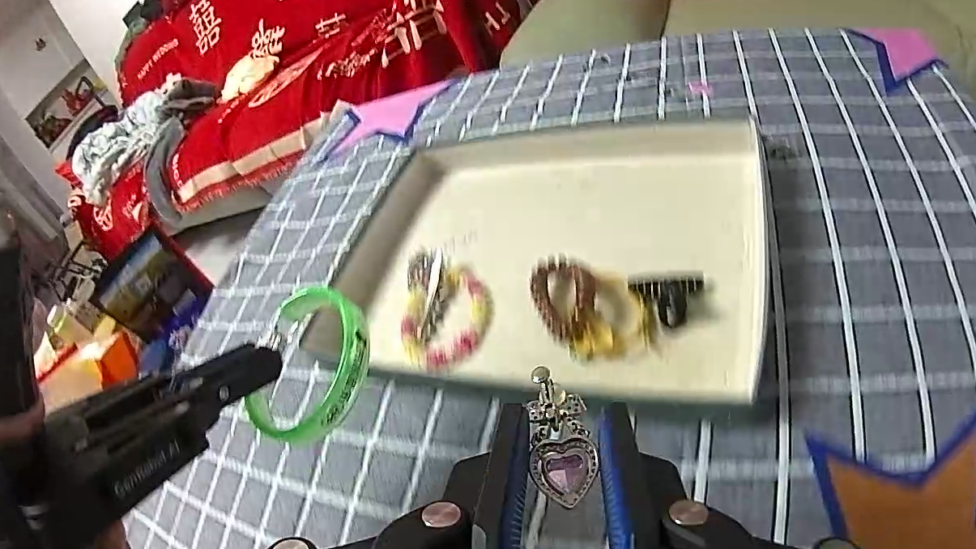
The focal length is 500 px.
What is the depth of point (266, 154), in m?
1.206
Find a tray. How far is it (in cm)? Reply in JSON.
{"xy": [629, 197], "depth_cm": 34.3}
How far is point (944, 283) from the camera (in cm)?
23.1
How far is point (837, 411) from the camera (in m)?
0.214
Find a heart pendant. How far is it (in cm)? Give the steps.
Location: (562, 468)
Endpoints: (540, 443), (590, 488)
Size in pixels = √((590 − 540)² + (488 − 443)²) = 67 px
Real size ≈ 1.7 cm
Distance from the camera = focal length × real size / size in pixels = 500 × 1.7 / 67 = 12.7 cm
